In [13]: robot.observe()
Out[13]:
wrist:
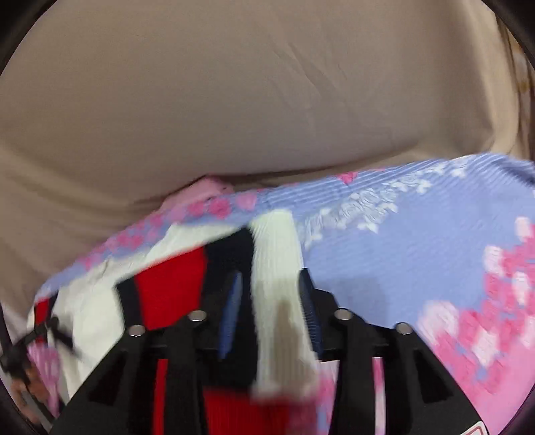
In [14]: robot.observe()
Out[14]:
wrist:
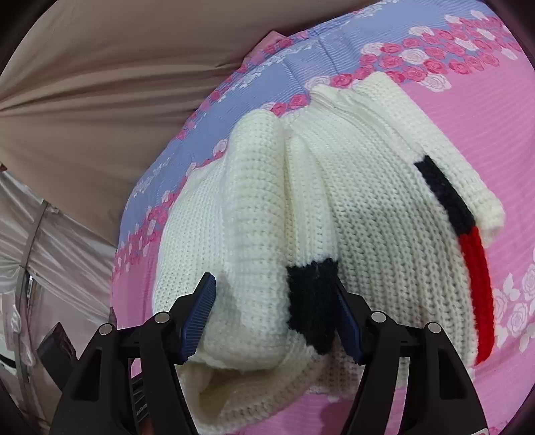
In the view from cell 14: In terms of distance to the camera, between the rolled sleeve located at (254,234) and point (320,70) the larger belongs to point (320,70).
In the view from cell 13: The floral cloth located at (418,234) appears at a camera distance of 15.1 centimeters.
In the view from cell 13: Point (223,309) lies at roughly 8.7 centimeters from the camera.
